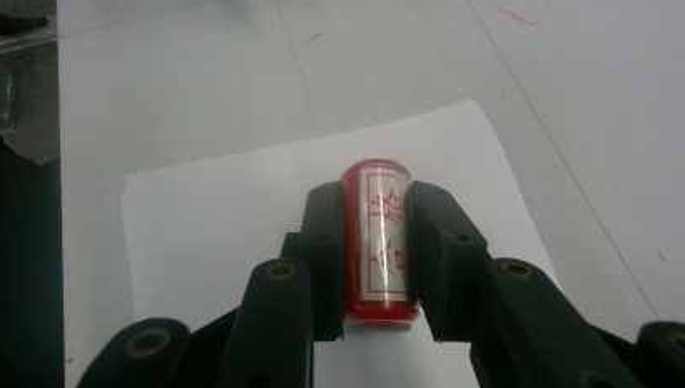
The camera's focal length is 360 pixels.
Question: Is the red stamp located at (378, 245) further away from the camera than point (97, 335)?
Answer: no

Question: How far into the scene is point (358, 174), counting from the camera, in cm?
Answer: 10.5 cm from the camera.

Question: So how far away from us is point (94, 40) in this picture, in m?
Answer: About 0.173 m from the camera.

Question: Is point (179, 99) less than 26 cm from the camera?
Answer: yes

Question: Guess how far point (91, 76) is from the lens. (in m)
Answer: Looks like 0.165 m.

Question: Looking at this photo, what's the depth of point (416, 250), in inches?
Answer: 3.7 in.

